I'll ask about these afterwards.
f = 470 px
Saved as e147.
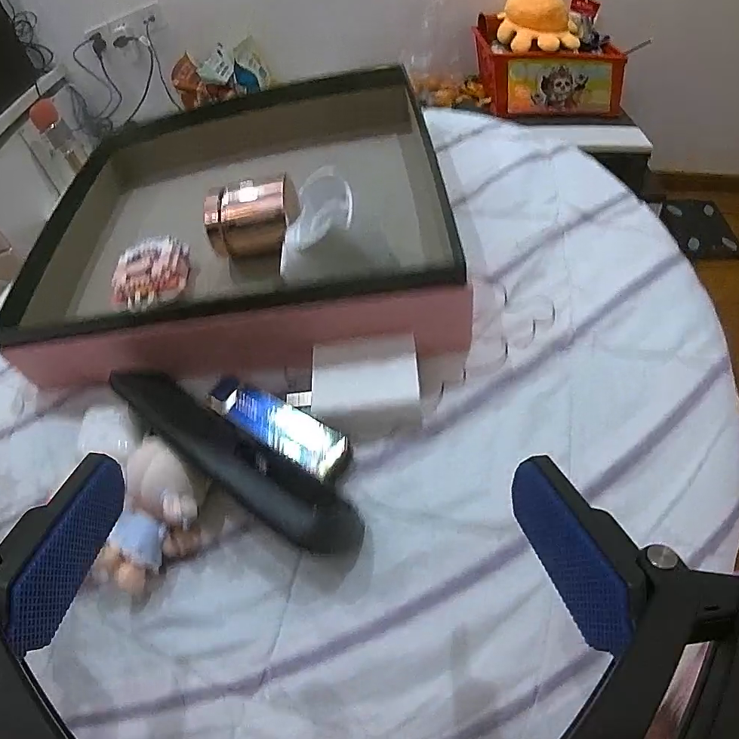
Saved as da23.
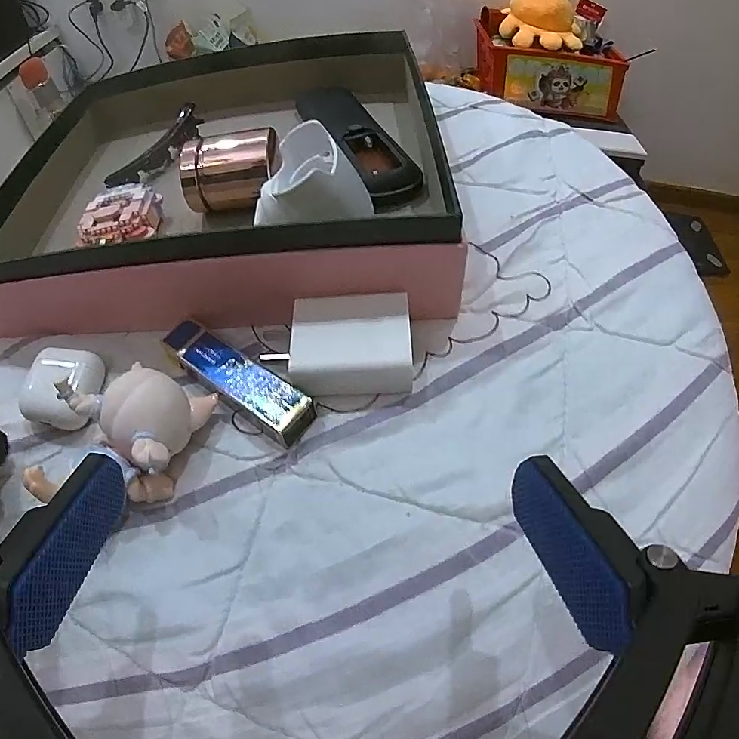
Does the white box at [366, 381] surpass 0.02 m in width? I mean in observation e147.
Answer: Yes.
